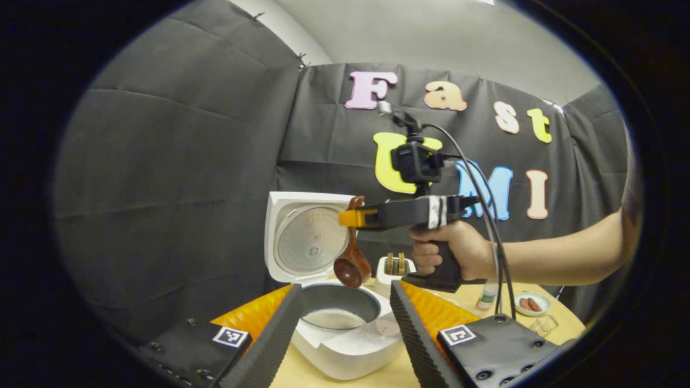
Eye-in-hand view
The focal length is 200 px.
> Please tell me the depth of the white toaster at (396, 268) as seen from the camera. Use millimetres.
628 millimetres, roughly.
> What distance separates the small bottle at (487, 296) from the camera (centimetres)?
47 centimetres or so.
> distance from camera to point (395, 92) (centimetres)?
Approximately 97 centimetres.
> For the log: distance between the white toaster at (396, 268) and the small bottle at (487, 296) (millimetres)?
Approximately 380 millimetres.
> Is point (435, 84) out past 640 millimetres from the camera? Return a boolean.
True
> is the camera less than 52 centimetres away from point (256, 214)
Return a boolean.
False
